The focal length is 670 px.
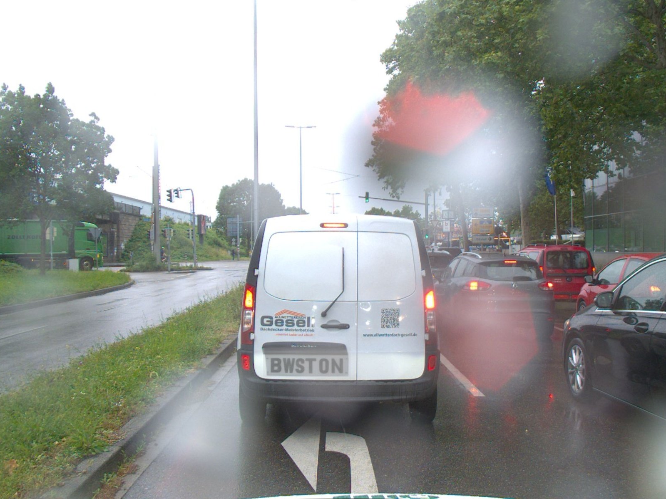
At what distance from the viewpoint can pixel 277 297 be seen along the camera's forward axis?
5518 millimetres

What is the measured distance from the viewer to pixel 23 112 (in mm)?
32045

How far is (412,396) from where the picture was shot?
5.35 m

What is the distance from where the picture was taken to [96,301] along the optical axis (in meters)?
22.8

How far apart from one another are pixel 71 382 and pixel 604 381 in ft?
17.0

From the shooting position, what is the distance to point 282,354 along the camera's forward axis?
5447 millimetres

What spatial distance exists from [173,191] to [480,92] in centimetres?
4721

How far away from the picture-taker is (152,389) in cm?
624

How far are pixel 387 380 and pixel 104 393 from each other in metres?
2.58

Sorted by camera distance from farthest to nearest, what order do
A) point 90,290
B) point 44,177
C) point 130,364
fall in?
point 44,177, point 90,290, point 130,364

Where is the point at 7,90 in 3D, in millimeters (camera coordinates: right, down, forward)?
(-14860, -6918, 31109)

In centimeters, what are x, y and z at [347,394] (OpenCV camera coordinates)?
(12, 110, 531)

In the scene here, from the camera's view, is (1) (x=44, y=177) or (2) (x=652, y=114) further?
(1) (x=44, y=177)

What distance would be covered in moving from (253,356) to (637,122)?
15577 mm

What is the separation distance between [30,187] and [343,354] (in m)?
34.2

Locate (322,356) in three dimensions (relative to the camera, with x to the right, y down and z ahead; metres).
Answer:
(-0.08, 0.83, 5.47)

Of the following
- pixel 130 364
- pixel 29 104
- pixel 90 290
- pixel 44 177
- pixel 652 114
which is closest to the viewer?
pixel 130 364

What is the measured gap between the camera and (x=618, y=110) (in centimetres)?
1753

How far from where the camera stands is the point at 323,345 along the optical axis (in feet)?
17.9

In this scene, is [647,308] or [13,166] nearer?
[647,308]

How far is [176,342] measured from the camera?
26.3ft

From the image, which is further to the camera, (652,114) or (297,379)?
(652,114)

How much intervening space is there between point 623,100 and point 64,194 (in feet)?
77.4
